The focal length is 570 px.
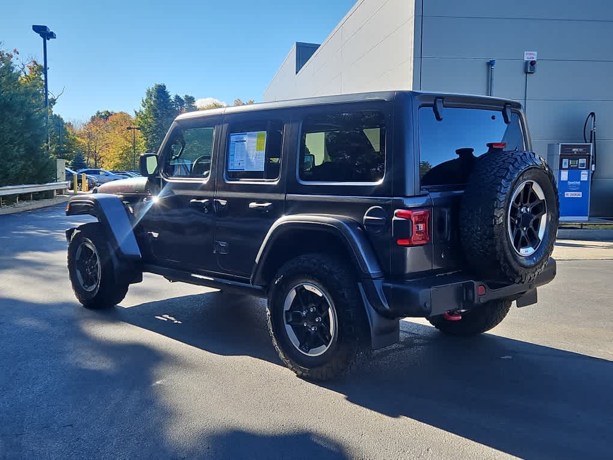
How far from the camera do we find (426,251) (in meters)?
3.86

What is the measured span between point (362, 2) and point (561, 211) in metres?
12.1

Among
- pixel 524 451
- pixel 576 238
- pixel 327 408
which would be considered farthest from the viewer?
pixel 576 238

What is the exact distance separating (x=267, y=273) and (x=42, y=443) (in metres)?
1.99

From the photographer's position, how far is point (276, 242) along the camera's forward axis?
442 centimetres

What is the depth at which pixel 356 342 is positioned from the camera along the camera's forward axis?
3.96 m

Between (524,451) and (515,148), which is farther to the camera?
(515,148)

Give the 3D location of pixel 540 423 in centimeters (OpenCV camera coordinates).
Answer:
(146, 120, 354)

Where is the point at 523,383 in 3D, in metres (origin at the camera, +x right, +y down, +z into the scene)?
(1.60, 1.14, 4.20)

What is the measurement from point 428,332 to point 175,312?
2.71 m

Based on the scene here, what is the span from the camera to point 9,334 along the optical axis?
5.32m

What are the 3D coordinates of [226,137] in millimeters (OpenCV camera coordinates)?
(-719, -829, 5102)

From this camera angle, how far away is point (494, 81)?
54.2 ft

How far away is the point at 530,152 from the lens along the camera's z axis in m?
4.18

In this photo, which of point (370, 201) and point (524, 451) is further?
point (370, 201)

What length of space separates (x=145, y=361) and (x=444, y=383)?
2.37 meters

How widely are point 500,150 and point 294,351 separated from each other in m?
2.13

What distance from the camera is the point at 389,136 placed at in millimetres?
3895

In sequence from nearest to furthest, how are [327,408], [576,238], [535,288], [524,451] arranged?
[524,451]
[327,408]
[535,288]
[576,238]

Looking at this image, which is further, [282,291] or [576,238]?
[576,238]

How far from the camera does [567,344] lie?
5164mm

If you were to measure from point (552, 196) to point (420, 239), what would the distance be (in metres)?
1.16

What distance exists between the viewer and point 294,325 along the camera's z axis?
4328mm
